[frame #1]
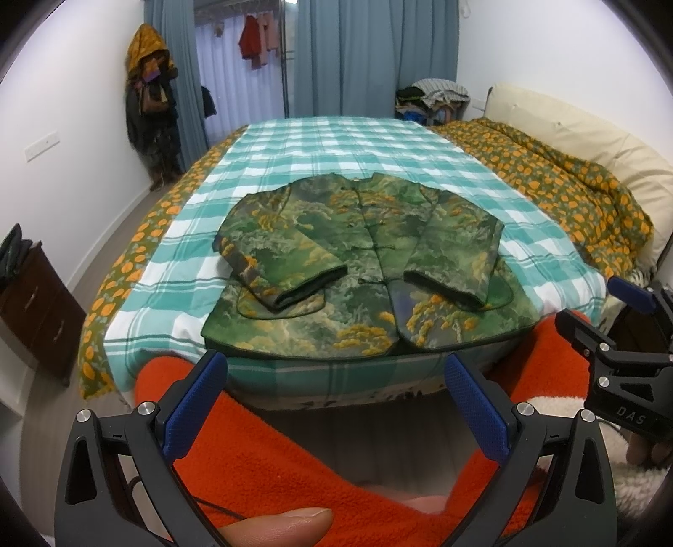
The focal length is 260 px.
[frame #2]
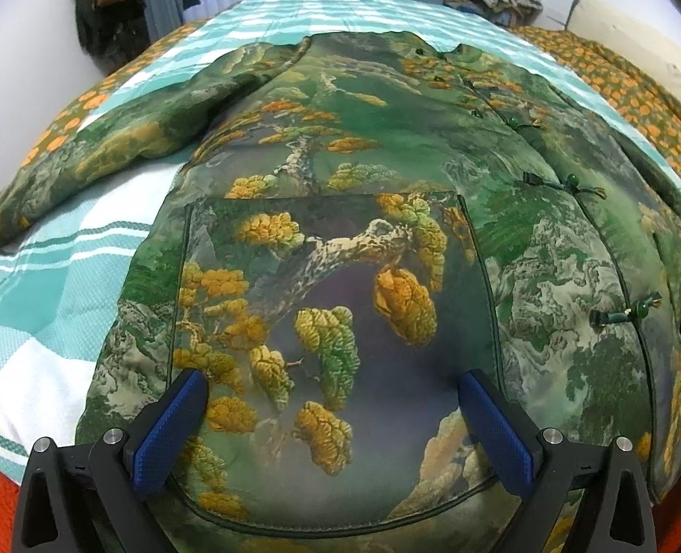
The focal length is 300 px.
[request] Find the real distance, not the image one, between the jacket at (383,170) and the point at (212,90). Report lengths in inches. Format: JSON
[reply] {"answer_in": 6.6}
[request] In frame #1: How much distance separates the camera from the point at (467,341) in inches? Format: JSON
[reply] {"answer_in": 12.9}
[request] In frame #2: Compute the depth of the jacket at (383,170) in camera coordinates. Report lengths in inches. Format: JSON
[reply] {"answer_in": 5.9}
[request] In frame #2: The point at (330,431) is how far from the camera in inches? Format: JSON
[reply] {"answer_in": 3.4}
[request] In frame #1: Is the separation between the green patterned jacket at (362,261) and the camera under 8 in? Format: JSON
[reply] {"answer": false}
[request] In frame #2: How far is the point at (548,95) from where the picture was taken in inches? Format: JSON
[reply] {"answer_in": 11.2}
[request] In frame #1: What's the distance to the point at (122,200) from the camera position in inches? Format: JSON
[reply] {"answer_in": 66.9}
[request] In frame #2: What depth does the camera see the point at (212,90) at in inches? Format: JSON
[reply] {"answer_in": 7.8}
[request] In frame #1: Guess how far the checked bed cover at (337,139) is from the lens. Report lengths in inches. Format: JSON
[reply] {"answer_in": 47.0}
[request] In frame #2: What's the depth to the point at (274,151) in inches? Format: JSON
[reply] {"answer_in": 6.4}
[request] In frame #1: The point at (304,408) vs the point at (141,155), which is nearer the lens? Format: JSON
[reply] {"answer": "point at (304,408)"}
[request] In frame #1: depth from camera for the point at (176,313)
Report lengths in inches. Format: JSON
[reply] {"answer_in": 14.4}
